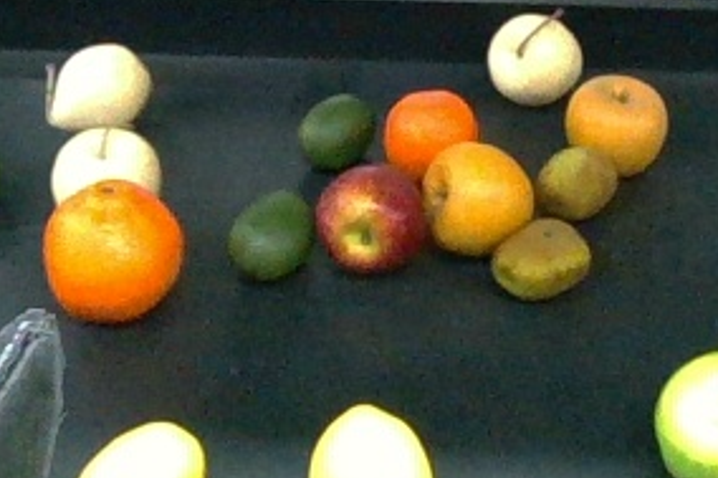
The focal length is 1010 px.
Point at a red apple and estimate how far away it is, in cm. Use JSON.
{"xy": [370, 208], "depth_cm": 73.0}
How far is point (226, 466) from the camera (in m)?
0.606
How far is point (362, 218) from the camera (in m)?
0.728
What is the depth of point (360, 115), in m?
0.882
